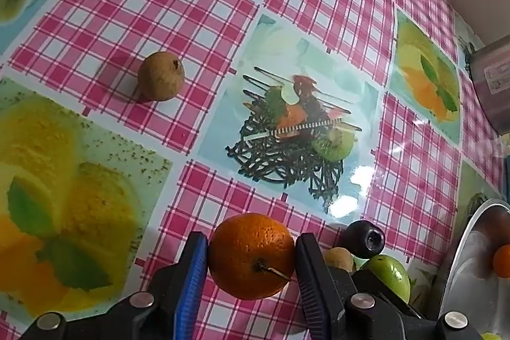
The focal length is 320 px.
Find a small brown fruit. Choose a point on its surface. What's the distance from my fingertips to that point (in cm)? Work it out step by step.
Where the fingertips would meet: pixel (247, 239), depth ≈ 13.1 cm
Small brown fruit: pixel (160, 78), depth ≈ 15.1 cm
Ahead = object depth - fingertip depth = 15.1 - 13.1 = 2.0 cm
Right of the fingertips ≈ -4.3 cm
Down from the fingertips ≈ -7.4 cm
Distance = √(ahead² + right² + down²) = √(2.0² + (-4.3)² + (-7.4)²) = 8.8 cm
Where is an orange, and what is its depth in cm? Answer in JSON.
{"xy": [249, 244], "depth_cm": 11.2}
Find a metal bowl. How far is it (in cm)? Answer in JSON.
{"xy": [467, 286], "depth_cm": 25.0}
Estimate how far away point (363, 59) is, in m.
0.242
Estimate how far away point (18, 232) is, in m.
0.126
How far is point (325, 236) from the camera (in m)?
0.194
